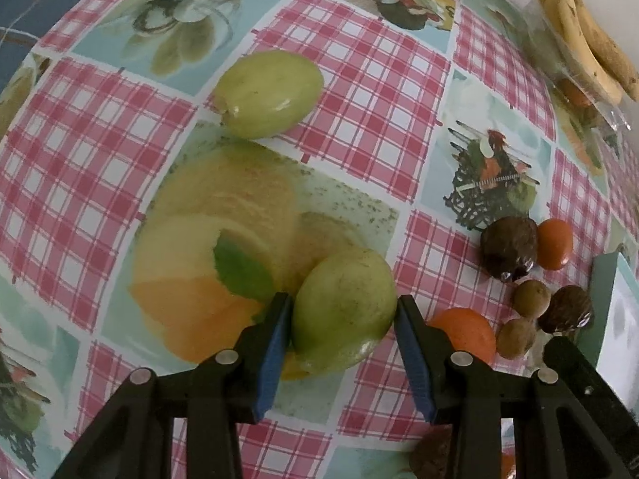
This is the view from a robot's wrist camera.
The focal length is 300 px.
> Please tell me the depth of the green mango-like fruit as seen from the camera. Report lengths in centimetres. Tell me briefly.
Roughly 10.1 centimetres from the viewpoint.
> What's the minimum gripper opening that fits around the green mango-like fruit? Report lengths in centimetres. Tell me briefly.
Around 3.9 centimetres across.
